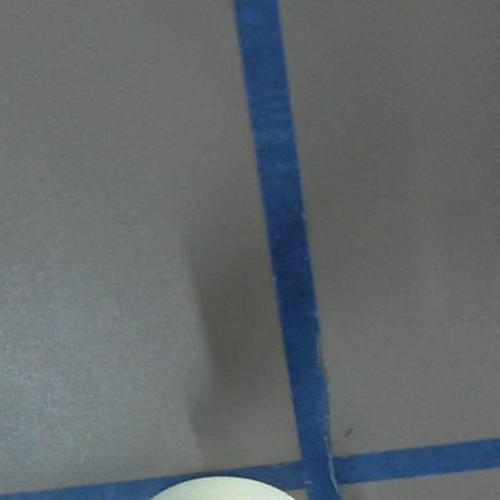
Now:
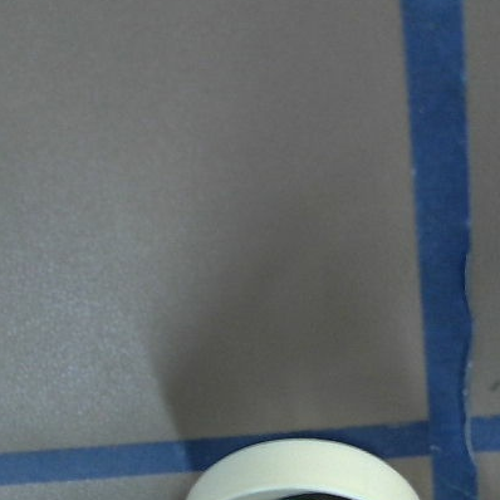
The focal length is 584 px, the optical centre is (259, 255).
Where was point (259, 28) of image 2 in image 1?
[159, 181]
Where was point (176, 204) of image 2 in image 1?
[103, 301]
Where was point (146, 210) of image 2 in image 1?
[80, 306]
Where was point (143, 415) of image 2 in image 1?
[80, 463]
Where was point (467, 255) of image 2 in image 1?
[319, 336]
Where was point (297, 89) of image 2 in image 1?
[187, 222]
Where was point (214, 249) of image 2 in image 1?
[132, 334]
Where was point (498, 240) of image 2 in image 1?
[339, 325]
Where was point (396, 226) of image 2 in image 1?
[265, 316]
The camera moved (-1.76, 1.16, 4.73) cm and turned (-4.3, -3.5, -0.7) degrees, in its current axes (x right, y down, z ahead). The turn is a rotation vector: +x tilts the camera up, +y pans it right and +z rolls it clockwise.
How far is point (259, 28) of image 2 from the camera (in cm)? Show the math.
In image 1: (159, 181)
Lens distortion: small
Without the rotation = (159, 181) rotated by (4.3, 3.5, 0.7) degrees = (196, 136)
Parallax in y = 136 - 28 = 108 px
Pixels from centre = 136 - 255 = -119 px
Depth = (focal length * move down - pixels from centre * move ahead) / parallax = (584 * 1.16 - (-119) * 4.73) / 108 = (677.44 - (-562.87)) / 108 = 1240.31 / 108 = 11.5 cm
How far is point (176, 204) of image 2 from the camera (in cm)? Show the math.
In image 1: (103, 301)
Lens distortion: small
Without the rotation = (103, 301) rotated by (4.3, 3.5, 0.7) degrees = (141, 255)
Parallax in y = 255 - 204 = 51 px
Pixels from centre = 255 - 255 = 0 px
Depth = (focal length * move down - pixels from centre * move ahead) / parallax = (584 * 1.16 - 0 * 4.73) / 51 = (677.44 - 0) / 51 = 677.44 / 51 = 13.3 cm
